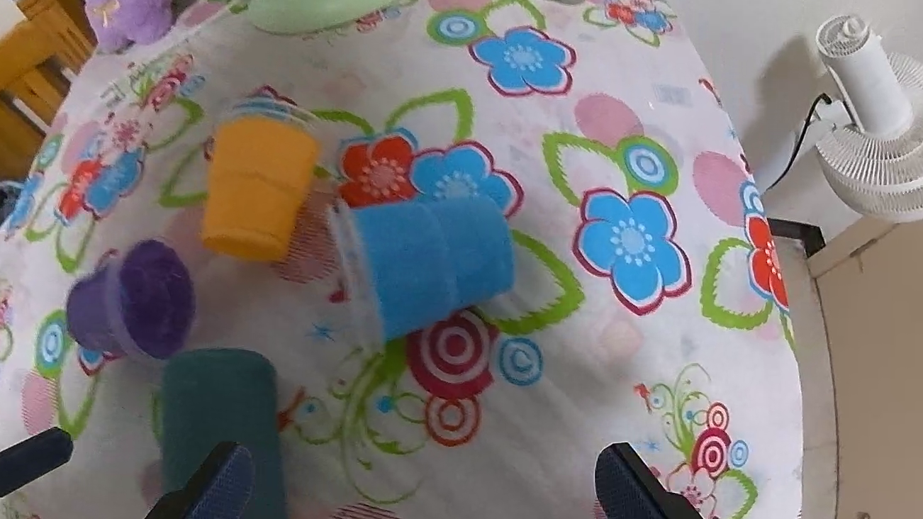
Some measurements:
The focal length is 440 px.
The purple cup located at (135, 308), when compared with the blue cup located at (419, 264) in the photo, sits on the left.
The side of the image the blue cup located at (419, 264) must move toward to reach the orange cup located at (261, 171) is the left.
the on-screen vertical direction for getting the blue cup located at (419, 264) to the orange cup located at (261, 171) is up
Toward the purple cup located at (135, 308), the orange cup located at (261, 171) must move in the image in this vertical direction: down.
